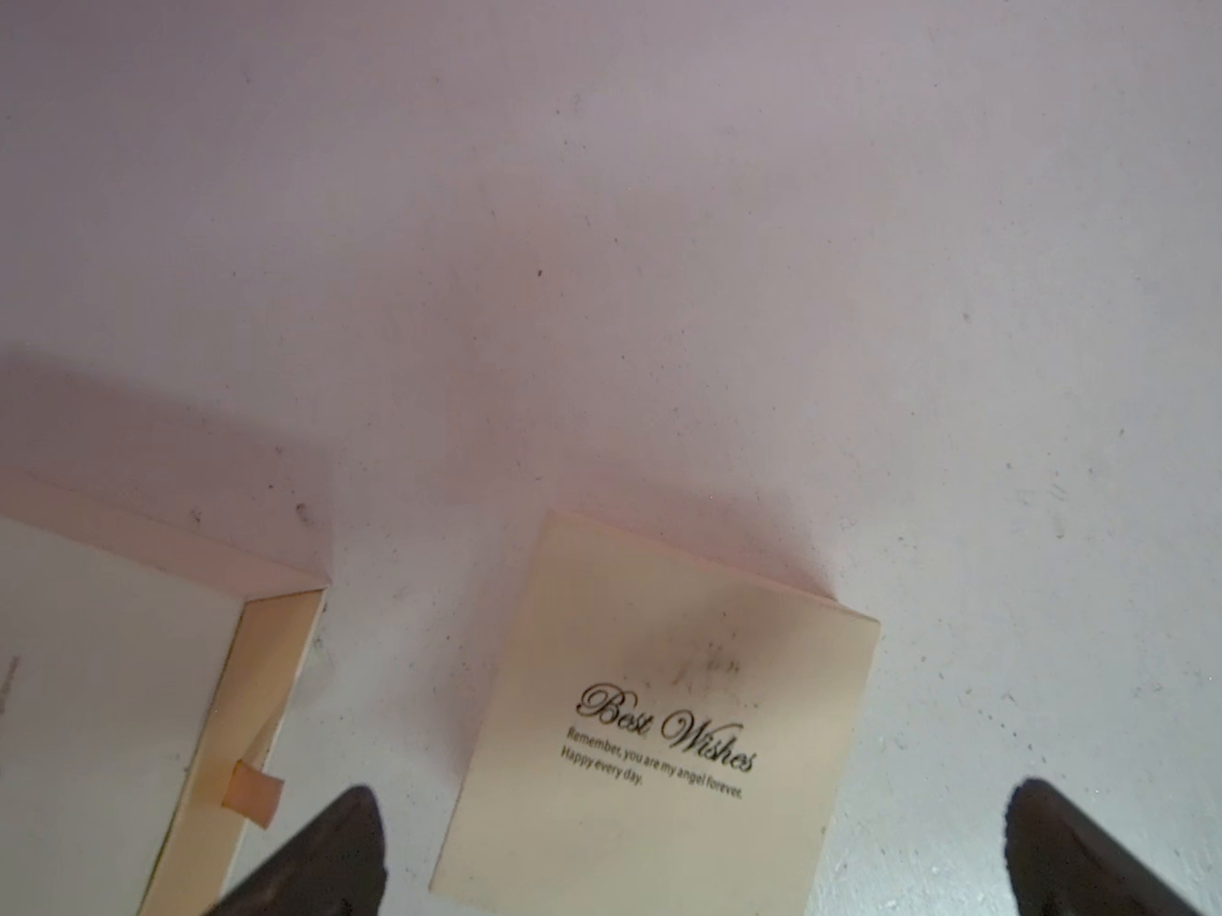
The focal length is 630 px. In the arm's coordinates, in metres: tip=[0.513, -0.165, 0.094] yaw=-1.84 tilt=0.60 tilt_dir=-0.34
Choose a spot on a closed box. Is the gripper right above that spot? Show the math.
Closed box: pixel (651, 755)
Going straight down, the gripper lands at: (679, 748)
Gap right in the image ≈ -0.006 m
Gap up in the image ≈ -0.001 m
Image right, in the arm's axes = (cos(yaw), sin(yaw)) = (cos(-1.84), sin(-1.84)) = (-0.266, -0.964)
Image up, in the arm's axes = (-sin(yaw), cos(yaw)) = (0.964, -0.266)
Move = gap right · image right + gap up · image up = -0.006 · (-0.266, -0.964) + (-0.001) · (0.964, -0.266) = (0.001, 0.006) m
Goal = tip + move = (0.513, -0.165) + (0.001, 0.006) = (0.514, -0.159) m
Length of the move = √(0.001² + 0.006²) = 0.006 m
Lined up (within 0.02 m)? 0.006 < 0.02, so yes
